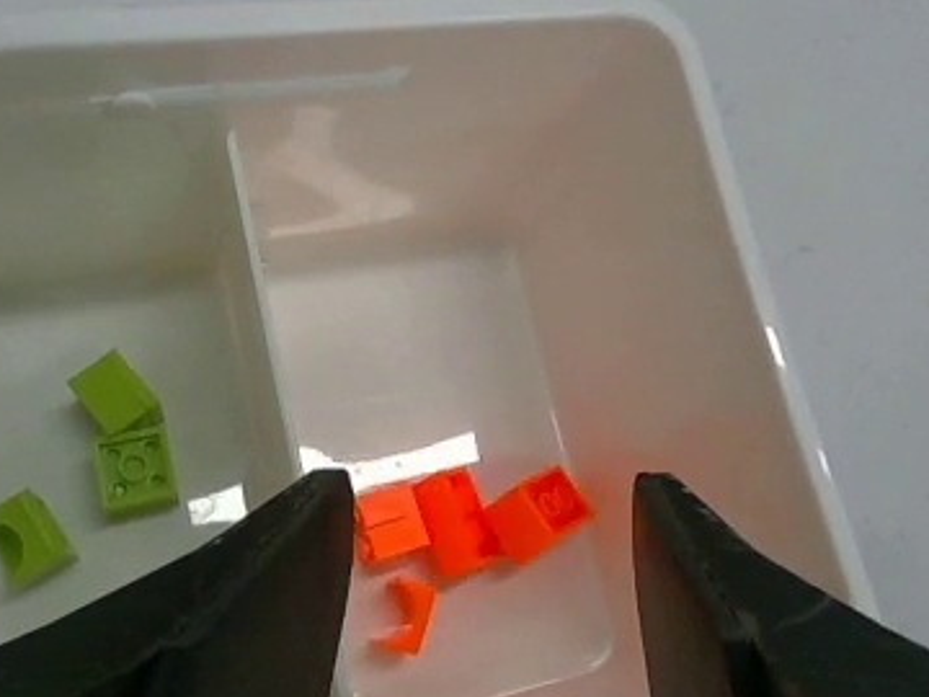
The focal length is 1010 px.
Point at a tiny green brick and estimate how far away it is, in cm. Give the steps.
Location: (135, 460)
Endpoints: (127, 434), (142, 513)
Apparent size = sqrt((142 - 127)^2 + (513 - 434)^2) = 80 px
Physical size ≈ 1.8 cm
Depth = focal length * physical size / apparent size = 1010 * 1.8 / 80 = 22.7 cm
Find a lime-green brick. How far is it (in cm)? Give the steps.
Location: (27, 535)
Endpoints: (2, 502), (48, 576)
Apparent size = sqrt((48 - 2)^2 + (576 - 502)^2) = 87 px
Physical size ≈ 1.8 cm
Depth = focal length * physical size / apparent size = 1010 * 1.8 / 87 = 20.9 cm
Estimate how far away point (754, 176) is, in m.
0.313
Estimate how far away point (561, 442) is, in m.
0.266
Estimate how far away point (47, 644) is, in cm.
8.3
